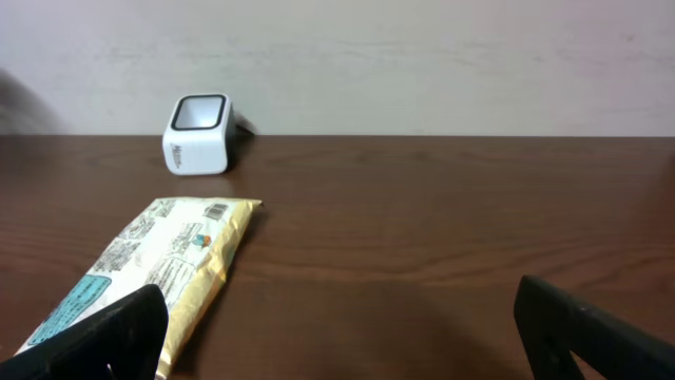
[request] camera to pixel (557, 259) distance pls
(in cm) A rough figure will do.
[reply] Around 33 centimeters
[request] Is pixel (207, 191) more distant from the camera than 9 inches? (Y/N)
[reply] Y
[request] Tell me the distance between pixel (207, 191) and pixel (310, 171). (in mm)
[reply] Around 143 millimeters
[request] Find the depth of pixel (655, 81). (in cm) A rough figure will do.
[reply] Around 51 centimeters
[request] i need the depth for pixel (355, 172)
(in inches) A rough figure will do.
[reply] Around 19 inches
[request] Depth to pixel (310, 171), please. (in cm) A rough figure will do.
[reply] Around 49 centimeters
